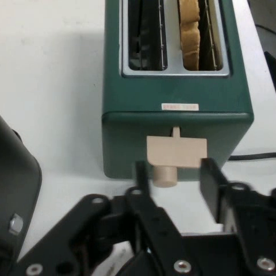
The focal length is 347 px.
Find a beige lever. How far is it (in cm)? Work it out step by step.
Location: (176, 150)
Edge pixels: (149, 163), (206, 147)
Apparent size = √((206 - 149)² + (163 - 147)²) = 59 px
Real size ≈ 4.9 cm
Depth = focal length · real size / apparent size = 347 · 4.9 / 59 = 28.8 cm
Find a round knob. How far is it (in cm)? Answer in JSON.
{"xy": [165, 175], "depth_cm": 36.0}
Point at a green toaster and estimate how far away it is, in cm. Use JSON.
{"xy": [173, 97], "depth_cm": 28.6}
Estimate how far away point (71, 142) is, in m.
0.446
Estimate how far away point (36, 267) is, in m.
0.103
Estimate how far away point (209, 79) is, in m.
0.294
